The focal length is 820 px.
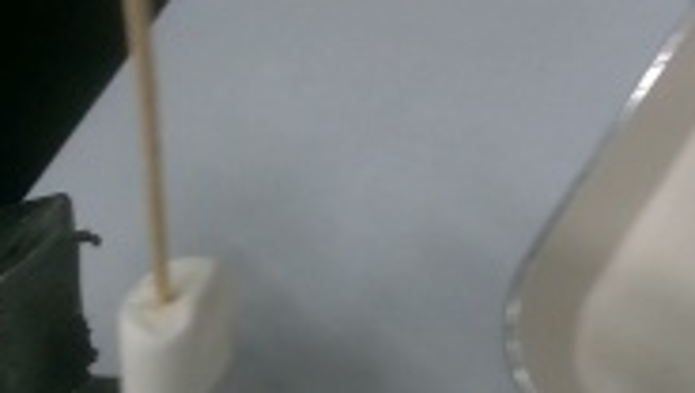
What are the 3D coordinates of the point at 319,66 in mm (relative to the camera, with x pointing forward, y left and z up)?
(327, 11, 52)

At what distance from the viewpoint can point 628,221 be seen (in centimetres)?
19.6

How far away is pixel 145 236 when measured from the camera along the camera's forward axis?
353mm

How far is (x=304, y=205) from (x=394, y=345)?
76mm

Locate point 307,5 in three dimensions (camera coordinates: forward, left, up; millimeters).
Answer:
(355, 17, 83)

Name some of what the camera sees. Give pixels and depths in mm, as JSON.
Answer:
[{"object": "tray", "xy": [613, 209], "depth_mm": 195}]

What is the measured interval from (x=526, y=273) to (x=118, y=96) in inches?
12.29

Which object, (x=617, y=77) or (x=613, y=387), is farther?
(x=617, y=77)

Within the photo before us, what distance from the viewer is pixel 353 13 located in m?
0.330

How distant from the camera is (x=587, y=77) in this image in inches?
9.11

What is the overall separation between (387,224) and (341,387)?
5.2 cm

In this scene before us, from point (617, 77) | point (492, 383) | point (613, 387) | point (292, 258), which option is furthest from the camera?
point (292, 258)

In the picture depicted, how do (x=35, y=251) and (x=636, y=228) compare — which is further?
(x=636, y=228)

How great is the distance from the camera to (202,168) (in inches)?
13.72

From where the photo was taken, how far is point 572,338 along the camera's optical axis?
19.1 centimetres

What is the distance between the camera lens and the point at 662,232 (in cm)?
19.2

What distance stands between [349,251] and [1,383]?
7.37 inches

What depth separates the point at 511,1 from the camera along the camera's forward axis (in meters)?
0.270
